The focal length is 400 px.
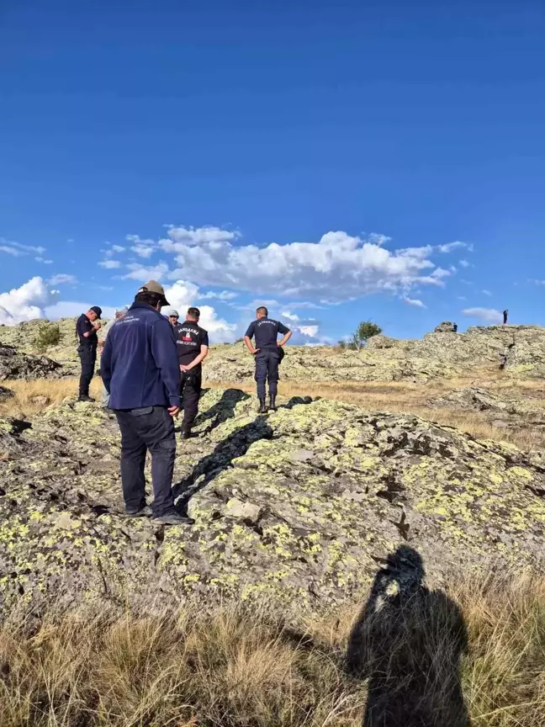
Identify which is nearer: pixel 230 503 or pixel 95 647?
pixel 95 647

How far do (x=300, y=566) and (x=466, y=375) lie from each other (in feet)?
119

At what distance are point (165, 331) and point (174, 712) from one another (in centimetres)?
356

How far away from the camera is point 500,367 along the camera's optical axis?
40031 millimetres

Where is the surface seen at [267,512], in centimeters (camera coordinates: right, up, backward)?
(-7, -181, -487)

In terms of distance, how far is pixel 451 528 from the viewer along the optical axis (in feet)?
16.3

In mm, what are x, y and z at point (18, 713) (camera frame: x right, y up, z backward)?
(-1396, -1923, -2191)

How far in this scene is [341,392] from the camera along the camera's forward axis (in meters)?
25.6

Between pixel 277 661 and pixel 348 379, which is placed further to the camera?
pixel 348 379

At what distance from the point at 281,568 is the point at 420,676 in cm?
149

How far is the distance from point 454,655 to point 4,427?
7.46 metres

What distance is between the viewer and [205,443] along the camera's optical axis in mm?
8031

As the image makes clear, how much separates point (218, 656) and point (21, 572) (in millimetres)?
2073

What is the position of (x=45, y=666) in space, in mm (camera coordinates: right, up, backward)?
(-1503, -2011, -2641)

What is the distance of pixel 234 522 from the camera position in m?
4.58

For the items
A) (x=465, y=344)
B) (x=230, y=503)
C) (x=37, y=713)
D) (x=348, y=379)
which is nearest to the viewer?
(x=37, y=713)

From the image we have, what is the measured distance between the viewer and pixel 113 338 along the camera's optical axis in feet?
16.4

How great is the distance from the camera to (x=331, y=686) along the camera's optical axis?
2.73 meters

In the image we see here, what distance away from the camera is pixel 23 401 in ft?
42.2

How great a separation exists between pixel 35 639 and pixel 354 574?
2.85m

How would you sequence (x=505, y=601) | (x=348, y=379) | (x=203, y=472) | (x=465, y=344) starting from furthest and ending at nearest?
(x=465, y=344), (x=348, y=379), (x=203, y=472), (x=505, y=601)

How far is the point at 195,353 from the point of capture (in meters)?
9.25

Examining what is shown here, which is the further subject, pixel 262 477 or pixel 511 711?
pixel 262 477
